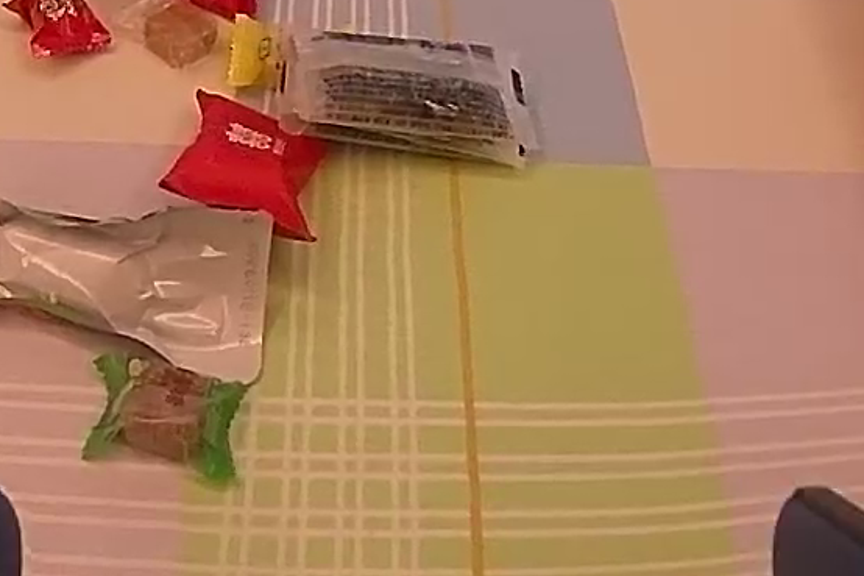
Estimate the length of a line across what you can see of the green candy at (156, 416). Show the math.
True span ≈ 3.6 cm
Opposite edges: (104, 405), (232, 432)
Span in the image = √((232 - 104)² + (432 - 405)²) = 131 px
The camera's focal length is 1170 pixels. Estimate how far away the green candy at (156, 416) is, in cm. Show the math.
Depth = focal length × true span / span in the image = 1170 × 3.6 / 131 = 32.2 cm
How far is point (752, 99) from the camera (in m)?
0.445
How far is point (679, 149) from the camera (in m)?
0.418
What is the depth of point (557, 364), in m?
0.346
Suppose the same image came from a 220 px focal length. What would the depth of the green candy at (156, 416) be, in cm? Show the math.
Depth = focal length × true span / span in the image = 220 × 3.6 / 131 = 6.0 cm
